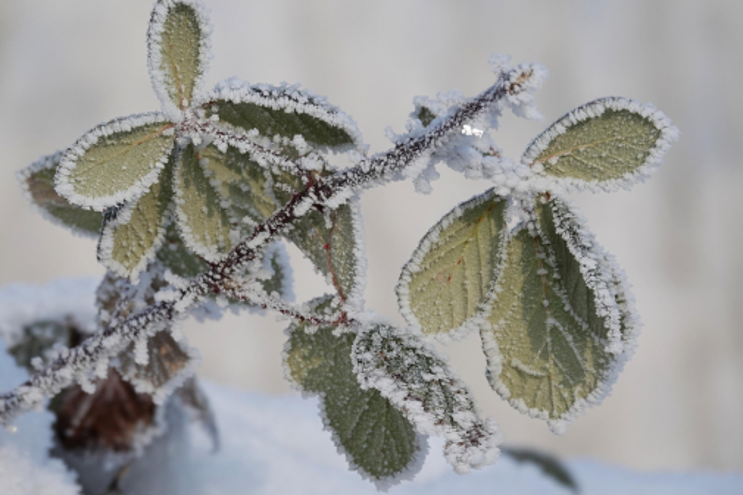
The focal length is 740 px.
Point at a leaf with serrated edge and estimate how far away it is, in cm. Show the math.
Location: (558, 319)
Edge pixels: (555, 431), (558, 199)
Apparent size = √((558 - 555)² + (431 - 199)²) = 232 px
True size ≈ 4.9 cm
Depth = focal length · true size / apparent size = 740 · 4.9 / 232 = 15.6 cm
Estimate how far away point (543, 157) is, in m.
0.152
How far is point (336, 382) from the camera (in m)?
0.177
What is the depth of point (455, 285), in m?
0.156
